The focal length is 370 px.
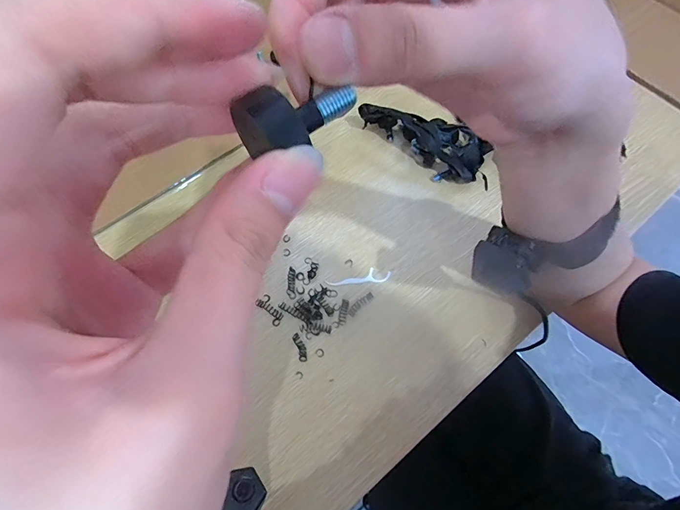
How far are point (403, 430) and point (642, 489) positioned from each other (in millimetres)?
355

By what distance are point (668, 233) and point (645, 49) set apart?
82.5 cm

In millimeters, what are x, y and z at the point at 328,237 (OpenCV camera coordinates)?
(-13, -19, 418)

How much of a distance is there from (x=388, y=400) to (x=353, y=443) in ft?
0.164

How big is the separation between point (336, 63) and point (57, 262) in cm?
8.4

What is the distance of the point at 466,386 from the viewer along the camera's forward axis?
1.146ft

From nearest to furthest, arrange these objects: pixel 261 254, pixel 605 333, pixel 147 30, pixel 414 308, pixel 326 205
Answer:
pixel 147 30, pixel 261 254, pixel 605 333, pixel 414 308, pixel 326 205

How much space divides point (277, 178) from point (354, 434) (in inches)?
12.10

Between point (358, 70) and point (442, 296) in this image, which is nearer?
point (358, 70)

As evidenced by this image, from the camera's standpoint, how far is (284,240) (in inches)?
16.48

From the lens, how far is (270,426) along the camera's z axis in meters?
0.336

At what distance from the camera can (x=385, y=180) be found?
450mm

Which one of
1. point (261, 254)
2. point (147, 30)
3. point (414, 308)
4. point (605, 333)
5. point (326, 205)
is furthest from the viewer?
point (326, 205)

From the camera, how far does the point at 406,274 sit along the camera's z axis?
398mm

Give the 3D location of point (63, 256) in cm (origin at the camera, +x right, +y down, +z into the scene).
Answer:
(-6.4, 0.0, 8.5)

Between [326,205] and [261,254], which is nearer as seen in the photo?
[261,254]

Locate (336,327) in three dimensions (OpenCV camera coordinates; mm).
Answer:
(-3, 75, 373)

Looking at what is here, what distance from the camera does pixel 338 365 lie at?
1.173 ft

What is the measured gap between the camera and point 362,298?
0.385 meters

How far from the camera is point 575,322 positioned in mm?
327

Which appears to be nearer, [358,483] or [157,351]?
[157,351]

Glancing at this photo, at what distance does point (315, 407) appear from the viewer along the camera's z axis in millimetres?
342

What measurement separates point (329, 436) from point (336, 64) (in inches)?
12.58
